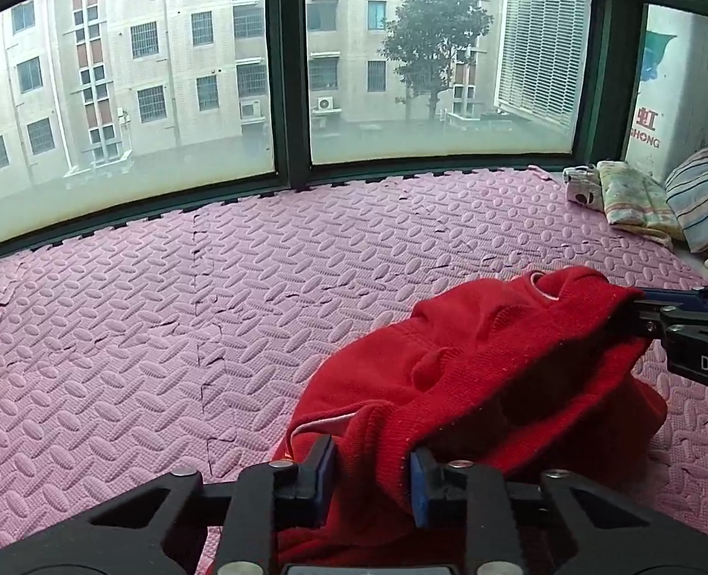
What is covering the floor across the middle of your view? Pink foam matting
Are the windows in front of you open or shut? The windows in front of you look shut.
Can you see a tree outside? Yes, there is one.
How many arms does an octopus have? Eight arms
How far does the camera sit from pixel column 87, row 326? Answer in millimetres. 398 millimeters
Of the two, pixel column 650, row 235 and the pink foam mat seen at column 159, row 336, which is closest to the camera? the pink foam mat seen at column 159, row 336
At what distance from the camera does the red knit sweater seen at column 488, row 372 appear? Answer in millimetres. 150 millimeters
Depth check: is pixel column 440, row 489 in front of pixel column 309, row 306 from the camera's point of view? yes
